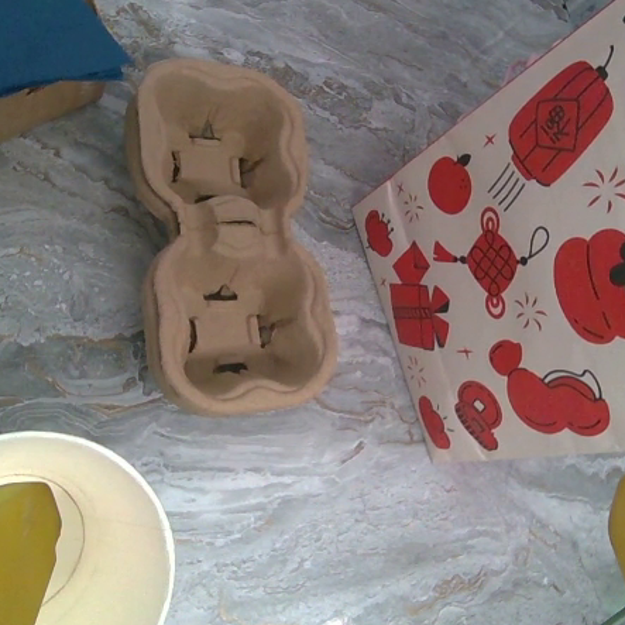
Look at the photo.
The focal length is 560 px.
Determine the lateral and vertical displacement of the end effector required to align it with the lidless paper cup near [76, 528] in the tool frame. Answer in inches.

Move 4.6 in to the left and 5.3 in down.

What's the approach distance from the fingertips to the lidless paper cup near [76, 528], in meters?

0.116 m in the pointing direction.

